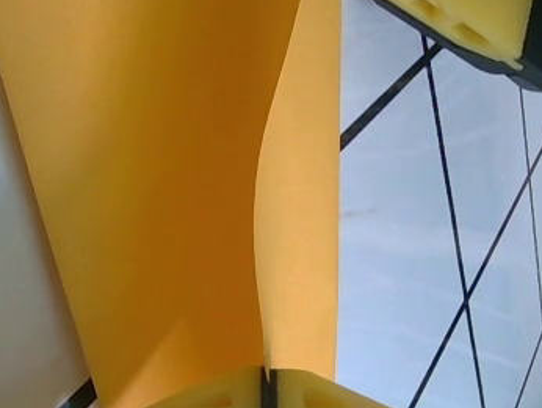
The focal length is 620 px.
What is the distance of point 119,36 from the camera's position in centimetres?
9.8

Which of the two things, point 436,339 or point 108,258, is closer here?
point 108,258

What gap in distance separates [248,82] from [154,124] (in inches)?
0.76

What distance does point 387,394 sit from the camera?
0.193 m

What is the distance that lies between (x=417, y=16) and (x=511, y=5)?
23 millimetres

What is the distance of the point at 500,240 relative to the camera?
28.0 cm

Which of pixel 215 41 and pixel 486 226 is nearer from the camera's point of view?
pixel 215 41

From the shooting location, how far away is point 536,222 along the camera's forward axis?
331 millimetres

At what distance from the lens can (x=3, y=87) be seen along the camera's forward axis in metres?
0.084

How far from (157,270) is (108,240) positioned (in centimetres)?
1.1

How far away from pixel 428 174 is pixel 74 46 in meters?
0.143

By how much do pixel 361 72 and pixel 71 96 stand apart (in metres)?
0.094

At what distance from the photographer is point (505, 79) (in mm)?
273

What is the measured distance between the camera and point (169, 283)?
0.355 ft

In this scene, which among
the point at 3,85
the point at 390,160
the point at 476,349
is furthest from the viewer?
the point at 476,349

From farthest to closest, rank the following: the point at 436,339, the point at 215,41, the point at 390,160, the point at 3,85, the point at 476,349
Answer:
the point at 476,349 > the point at 436,339 > the point at 390,160 > the point at 215,41 > the point at 3,85

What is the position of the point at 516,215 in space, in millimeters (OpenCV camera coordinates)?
(118, 5, 299)

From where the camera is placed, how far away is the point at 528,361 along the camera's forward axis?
0.335 meters

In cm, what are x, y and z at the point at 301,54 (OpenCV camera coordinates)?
(0.6, -2.8, 11.6)

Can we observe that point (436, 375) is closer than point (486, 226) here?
Yes

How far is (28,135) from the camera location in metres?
0.087

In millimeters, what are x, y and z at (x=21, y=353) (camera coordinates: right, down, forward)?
(-36, 22, 90)
